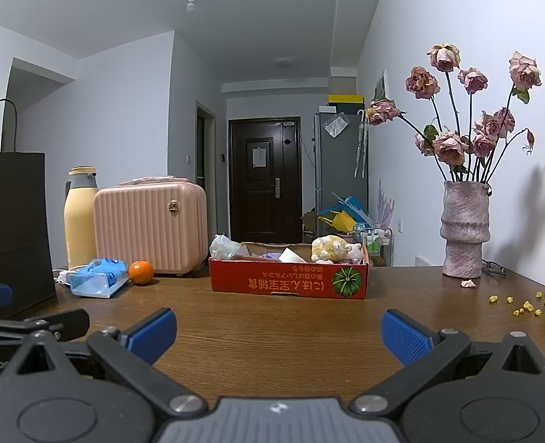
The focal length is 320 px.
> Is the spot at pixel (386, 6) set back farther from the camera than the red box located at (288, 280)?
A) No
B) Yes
B)
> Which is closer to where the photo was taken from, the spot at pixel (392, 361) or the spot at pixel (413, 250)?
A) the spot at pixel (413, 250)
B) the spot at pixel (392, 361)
B)
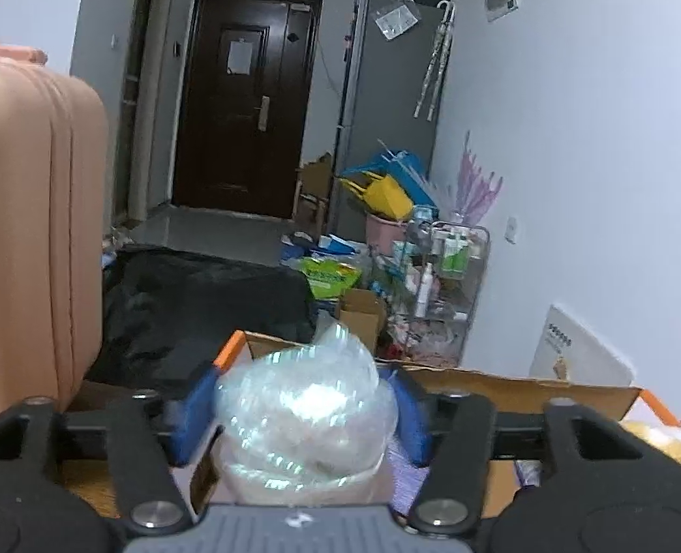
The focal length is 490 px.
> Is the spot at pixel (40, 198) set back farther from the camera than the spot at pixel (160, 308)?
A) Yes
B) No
B)
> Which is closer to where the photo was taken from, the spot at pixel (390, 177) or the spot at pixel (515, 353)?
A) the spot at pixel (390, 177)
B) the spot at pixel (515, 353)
B)
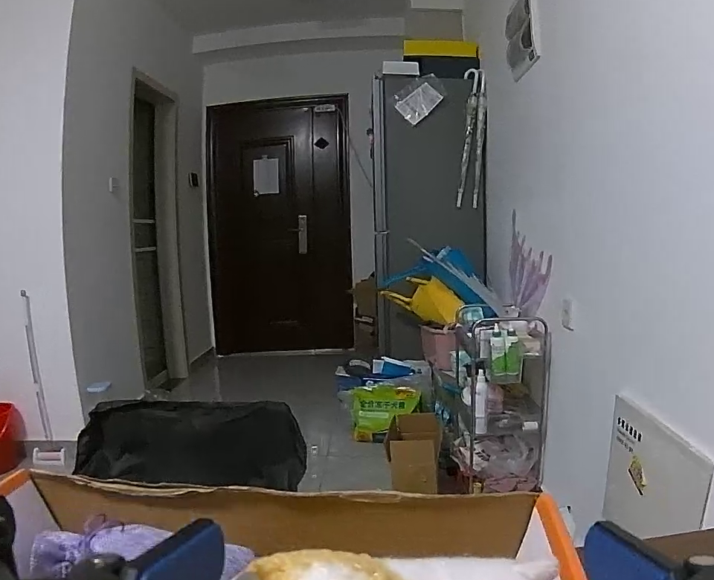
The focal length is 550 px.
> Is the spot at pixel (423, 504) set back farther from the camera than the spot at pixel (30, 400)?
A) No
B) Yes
A)
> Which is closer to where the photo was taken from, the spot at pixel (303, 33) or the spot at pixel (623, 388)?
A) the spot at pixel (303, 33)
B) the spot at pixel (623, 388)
B)
